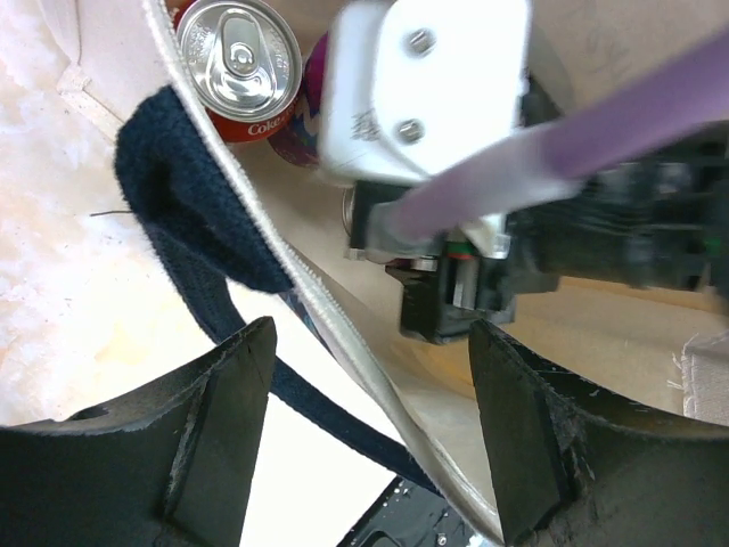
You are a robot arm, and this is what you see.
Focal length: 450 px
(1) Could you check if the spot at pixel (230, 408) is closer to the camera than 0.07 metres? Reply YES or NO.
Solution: NO.
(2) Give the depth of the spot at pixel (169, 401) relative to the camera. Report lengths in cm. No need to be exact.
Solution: It's 8 centimetres away.
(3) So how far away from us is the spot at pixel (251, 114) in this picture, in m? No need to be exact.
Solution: 0.19 metres, roughly.
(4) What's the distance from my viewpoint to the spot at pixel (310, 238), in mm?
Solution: About 327 millimetres from the camera.
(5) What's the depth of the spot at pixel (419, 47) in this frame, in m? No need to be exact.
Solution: Looks like 0.09 metres.
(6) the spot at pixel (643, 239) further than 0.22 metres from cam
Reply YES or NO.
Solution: NO.
